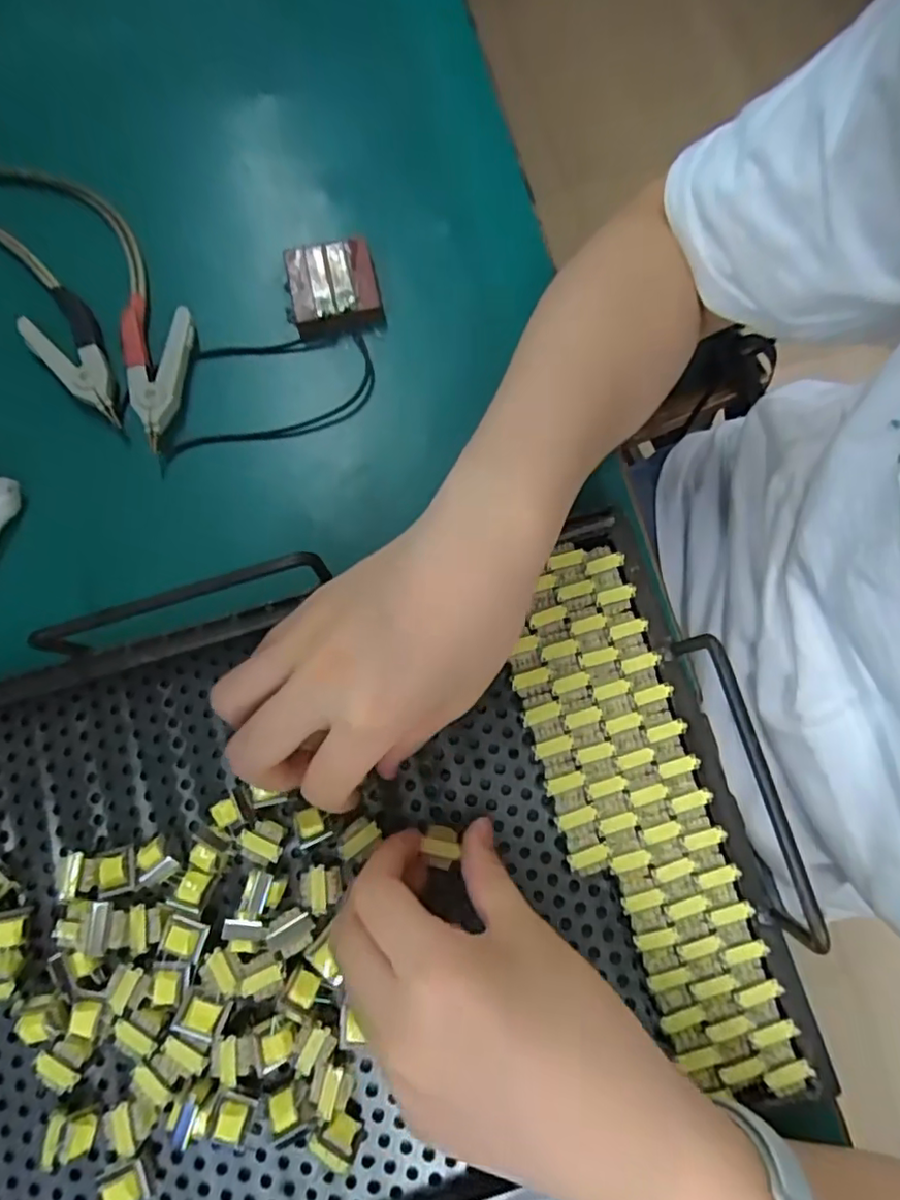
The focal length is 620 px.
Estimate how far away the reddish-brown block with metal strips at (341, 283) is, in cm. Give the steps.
Edges: (315, 244), (335, 339)
True size ≈ 5.5 cm
Apparent size = √((335 - 315)² + (339 - 244)²) = 97 px
Distance from the camera = focal length · true size / apparent size = 620 · 5.5 / 97 = 35.2 cm
